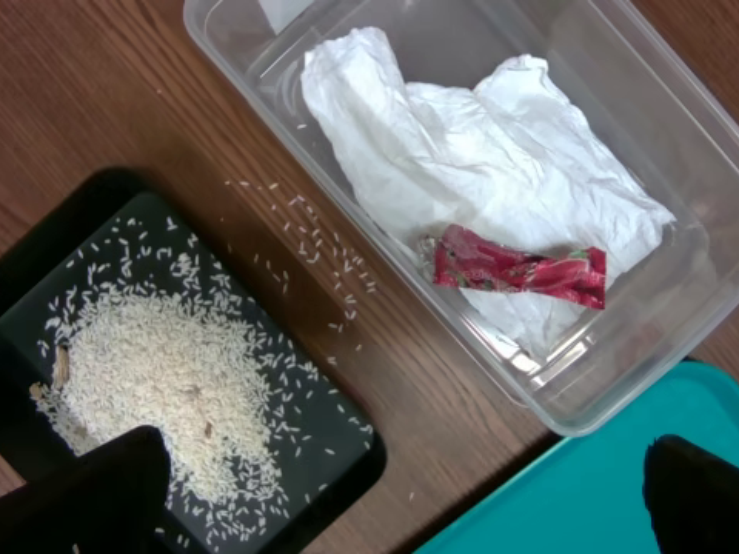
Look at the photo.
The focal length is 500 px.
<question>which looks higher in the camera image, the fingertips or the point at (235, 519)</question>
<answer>the fingertips</answer>
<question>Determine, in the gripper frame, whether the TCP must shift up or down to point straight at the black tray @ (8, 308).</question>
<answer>down</answer>
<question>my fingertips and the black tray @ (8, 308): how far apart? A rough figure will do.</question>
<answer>15 inches</answer>
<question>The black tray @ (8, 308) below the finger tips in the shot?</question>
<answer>no</answer>
